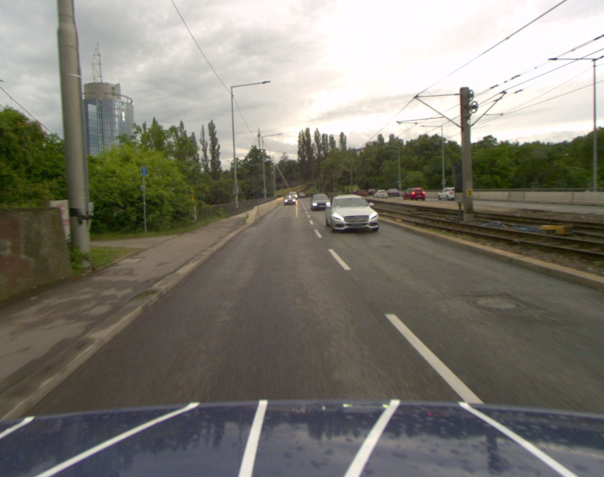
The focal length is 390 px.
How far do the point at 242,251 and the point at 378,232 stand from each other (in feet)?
20.5

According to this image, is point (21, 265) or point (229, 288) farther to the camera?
point (229, 288)

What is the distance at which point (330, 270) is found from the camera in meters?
8.61

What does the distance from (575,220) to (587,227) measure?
250cm

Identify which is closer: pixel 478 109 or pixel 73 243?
pixel 73 243

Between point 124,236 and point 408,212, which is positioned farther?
point 408,212

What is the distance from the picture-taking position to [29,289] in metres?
5.82

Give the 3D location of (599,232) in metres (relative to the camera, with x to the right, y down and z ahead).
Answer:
(9.58, -0.29, 13.88)

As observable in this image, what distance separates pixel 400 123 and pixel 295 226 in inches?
286

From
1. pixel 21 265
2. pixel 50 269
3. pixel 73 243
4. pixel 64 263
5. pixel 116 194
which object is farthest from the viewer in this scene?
pixel 116 194

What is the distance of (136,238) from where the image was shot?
15.0 meters

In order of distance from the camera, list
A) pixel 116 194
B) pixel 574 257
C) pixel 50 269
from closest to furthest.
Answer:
1. pixel 50 269
2. pixel 574 257
3. pixel 116 194

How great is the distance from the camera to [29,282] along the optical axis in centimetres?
583

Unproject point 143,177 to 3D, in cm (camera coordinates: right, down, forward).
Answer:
(-653, -251, 1513)

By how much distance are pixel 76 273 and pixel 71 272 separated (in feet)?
1.43

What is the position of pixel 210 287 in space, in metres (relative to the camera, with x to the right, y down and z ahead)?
(-1.80, 0.92, 7.41)

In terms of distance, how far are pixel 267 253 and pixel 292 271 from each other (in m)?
2.69

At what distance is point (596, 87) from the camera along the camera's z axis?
3019cm

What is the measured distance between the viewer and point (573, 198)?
30.7 m

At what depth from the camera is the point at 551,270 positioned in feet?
25.0

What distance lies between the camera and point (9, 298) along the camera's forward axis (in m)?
5.35

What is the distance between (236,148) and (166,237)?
17560mm

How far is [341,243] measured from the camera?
1271cm
